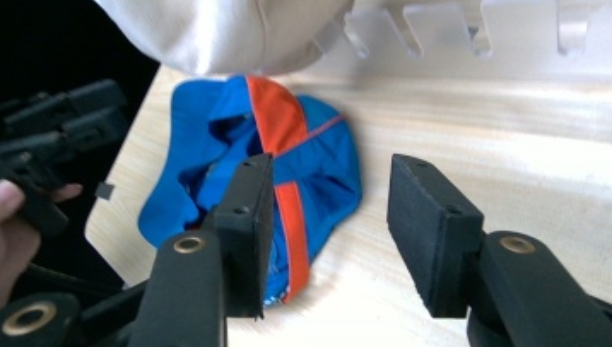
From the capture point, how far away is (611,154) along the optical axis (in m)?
0.17

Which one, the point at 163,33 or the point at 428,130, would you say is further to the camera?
the point at 428,130

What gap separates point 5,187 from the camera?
25.4 centimetres

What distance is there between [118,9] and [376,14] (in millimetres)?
125

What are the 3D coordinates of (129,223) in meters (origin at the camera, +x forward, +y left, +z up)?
(0.426, 0.204, -0.057)

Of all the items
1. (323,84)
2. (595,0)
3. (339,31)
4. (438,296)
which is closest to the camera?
(438,296)

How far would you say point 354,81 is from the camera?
283 millimetres

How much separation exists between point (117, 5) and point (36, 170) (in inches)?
6.89

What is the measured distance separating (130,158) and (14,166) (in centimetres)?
23.7

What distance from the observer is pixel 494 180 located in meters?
0.20

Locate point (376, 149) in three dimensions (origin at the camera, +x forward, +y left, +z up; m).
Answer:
(0.251, -0.048, 0.016)

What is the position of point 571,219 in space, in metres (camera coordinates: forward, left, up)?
(0.172, -0.122, -0.021)

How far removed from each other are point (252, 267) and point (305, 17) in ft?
0.48

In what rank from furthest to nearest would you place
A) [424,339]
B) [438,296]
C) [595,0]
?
[424,339], [595,0], [438,296]

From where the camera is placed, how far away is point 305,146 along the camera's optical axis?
0.809 feet

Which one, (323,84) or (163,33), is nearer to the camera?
(163,33)

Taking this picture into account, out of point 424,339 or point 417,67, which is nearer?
point 424,339

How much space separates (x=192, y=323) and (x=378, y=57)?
222 mm

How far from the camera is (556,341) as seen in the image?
0.05 meters

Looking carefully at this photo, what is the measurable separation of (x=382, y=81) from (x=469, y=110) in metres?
0.07

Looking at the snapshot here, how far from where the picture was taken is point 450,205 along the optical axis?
7.5 cm

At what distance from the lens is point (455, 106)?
0.740ft

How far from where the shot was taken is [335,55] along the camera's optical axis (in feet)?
0.86
